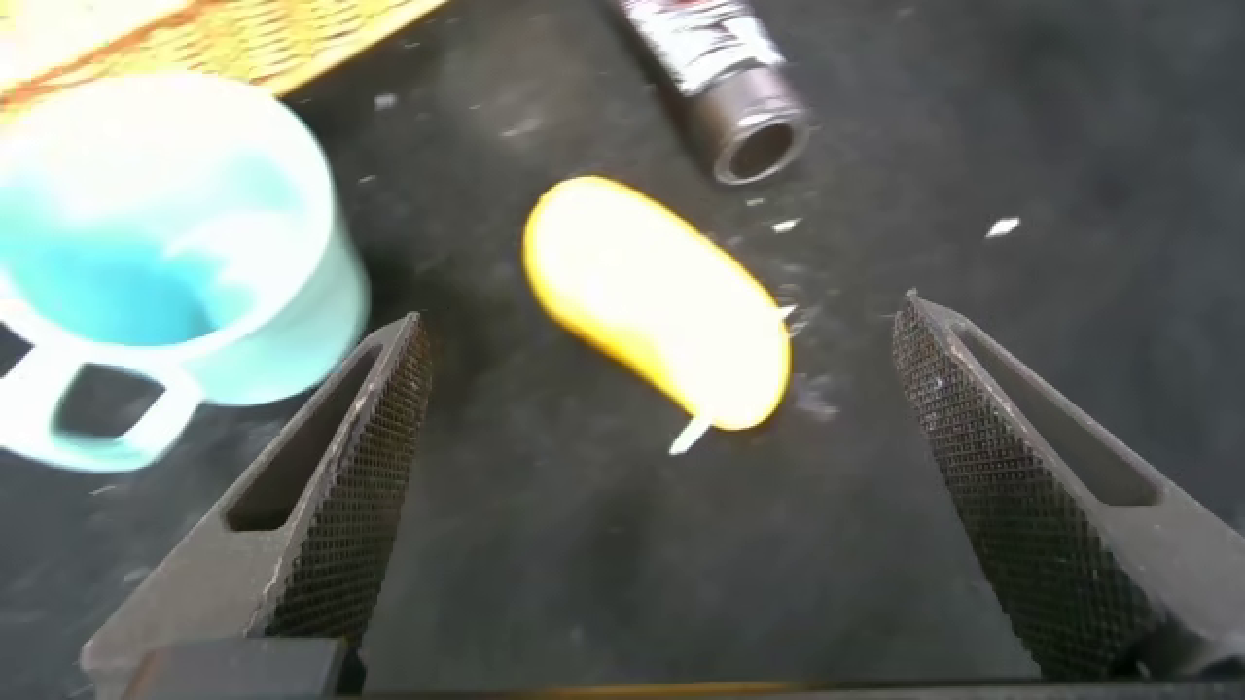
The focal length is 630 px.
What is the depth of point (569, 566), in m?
0.24
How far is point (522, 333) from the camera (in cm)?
26.5
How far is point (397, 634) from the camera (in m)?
0.22
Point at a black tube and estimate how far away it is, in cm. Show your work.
Pixel: (707, 41)
Edges: (677, 97), (771, 43)
Size in pixels = sqrt((771 - 677)^2 + (97 - 43)^2) = 108 px
Physical size: about 4.9 cm
Distance from the camera = focal length * physical size / size in pixels = 630 * 4.9 / 108 = 28.6 cm
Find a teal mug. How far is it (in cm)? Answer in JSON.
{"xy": [183, 280], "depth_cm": 23.2}
